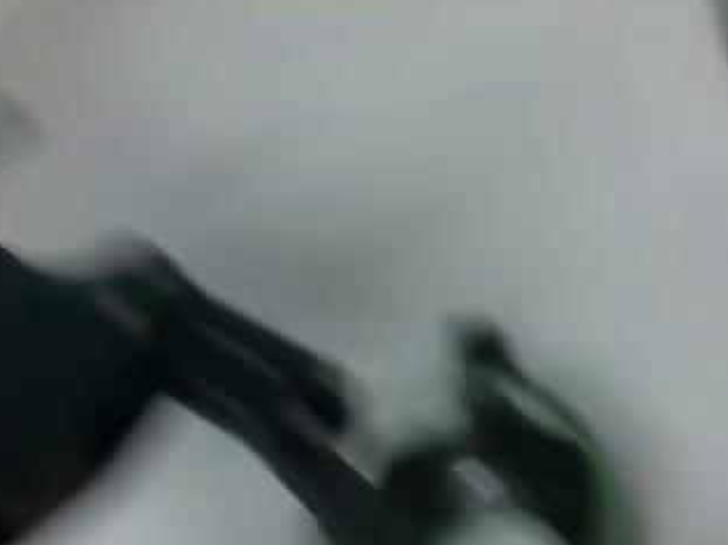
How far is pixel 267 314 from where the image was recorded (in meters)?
0.42

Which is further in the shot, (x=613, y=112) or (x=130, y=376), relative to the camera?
(x=613, y=112)

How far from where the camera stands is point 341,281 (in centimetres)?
42.2

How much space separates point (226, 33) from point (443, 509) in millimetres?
201

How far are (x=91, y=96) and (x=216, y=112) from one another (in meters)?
0.05

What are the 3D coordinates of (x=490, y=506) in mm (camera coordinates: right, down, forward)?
(33, 61, 364)

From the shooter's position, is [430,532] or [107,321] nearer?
[107,321]

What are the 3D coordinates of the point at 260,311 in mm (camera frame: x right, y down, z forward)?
(-31, 12, 426)

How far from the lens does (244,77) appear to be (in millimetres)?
474

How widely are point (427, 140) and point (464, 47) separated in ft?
0.12

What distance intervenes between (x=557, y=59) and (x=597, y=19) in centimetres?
1.7

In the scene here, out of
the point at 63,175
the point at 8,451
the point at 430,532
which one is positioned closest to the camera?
the point at 8,451

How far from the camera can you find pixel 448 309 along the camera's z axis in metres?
0.41

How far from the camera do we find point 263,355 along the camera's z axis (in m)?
0.27

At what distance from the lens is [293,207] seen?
441 mm

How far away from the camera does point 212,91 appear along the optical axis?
1.560 feet

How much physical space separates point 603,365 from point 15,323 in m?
0.18

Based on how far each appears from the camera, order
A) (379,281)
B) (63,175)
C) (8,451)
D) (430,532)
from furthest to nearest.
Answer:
1. (63,175)
2. (379,281)
3. (430,532)
4. (8,451)

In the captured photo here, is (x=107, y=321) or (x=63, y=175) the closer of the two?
(x=107, y=321)

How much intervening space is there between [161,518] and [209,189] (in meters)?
0.11

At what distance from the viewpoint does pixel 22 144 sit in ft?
1.62

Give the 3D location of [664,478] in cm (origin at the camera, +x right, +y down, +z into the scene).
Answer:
(7.7, 5.3, 36.0)

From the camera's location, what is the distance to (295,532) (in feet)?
1.27
